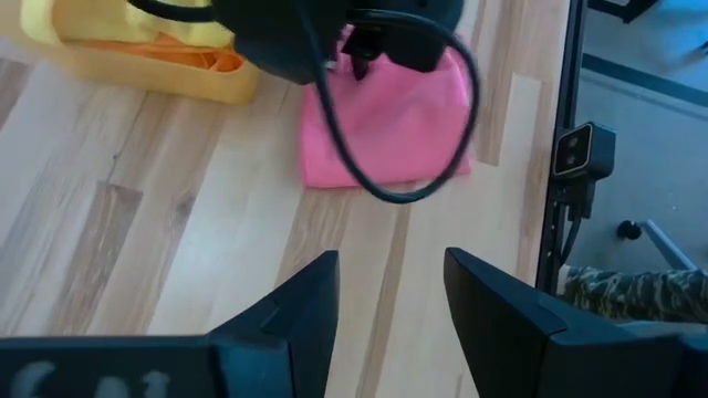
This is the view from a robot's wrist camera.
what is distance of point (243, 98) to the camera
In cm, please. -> 33 centimeters
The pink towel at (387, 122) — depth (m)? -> 0.34 meters
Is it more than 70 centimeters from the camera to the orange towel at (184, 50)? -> No
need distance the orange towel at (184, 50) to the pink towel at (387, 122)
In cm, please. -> 18 centimeters
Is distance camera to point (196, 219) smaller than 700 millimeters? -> Yes
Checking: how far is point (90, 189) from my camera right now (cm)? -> 30 centimeters
